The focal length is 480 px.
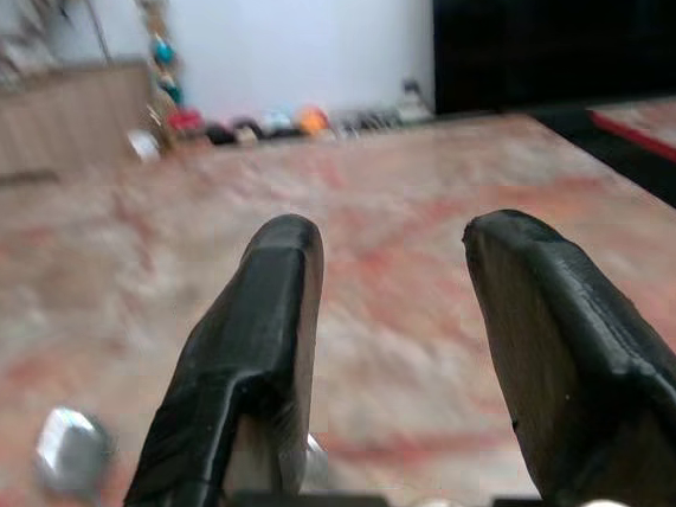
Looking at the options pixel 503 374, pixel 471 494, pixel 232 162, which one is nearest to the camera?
pixel 503 374

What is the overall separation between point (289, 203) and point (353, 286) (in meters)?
0.237

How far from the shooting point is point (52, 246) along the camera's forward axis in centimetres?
58.7

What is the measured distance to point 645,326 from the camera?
63 millimetres

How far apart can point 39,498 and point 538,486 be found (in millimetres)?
292

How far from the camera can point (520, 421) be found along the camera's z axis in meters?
0.080

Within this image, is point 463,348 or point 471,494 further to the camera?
point 463,348

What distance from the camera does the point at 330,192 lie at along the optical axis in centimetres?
64.4

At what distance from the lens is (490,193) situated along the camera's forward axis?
573 mm

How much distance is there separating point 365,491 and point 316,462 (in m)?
0.032

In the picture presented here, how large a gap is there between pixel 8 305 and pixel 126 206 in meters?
0.269

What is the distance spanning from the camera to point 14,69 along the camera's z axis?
113.9 cm

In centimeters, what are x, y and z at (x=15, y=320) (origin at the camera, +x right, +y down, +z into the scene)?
(-30.5, 6.3, 43.6)

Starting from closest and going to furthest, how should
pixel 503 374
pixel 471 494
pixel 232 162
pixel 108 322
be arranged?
pixel 503 374 < pixel 471 494 < pixel 108 322 < pixel 232 162

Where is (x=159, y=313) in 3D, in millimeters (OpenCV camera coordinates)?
(-160, 53, 417)

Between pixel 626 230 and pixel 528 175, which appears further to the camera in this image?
pixel 528 175

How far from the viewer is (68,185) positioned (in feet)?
2.722

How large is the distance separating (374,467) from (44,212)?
2.375 ft

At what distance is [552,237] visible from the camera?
7.8cm

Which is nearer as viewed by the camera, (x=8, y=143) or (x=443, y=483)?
(x=443, y=483)

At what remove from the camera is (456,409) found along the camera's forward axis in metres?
0.285

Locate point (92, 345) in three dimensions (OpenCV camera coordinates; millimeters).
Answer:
(-204, 76, 387)
